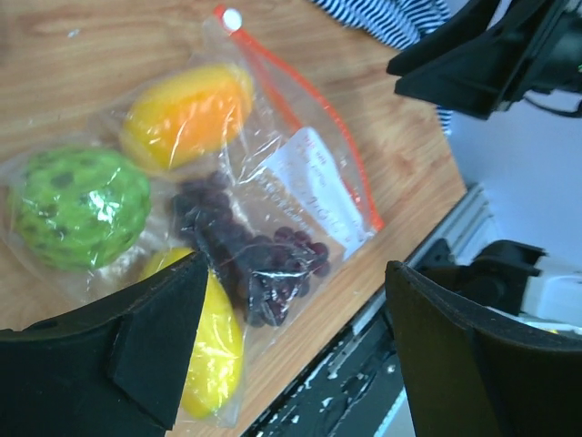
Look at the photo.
<question>Split the photo with one vertical cut so the yellow fruit at column 196, row 109 and the green leafy ball land in different parts: is the yellow fruit at column 196, row 109 in the right or left part?</question>
<answer>right</answer>
<question>If a printed copy of the photo were rotated by 180 degrees twice, where would the yellow fruit at column 196, row 109 be, right or left?</question>
<answer>left</answer>
<question>If this image were rotated 180 degrees, which side of the gripper would the green leafy ball be on, right or left?</question>
<answer>right</answer>
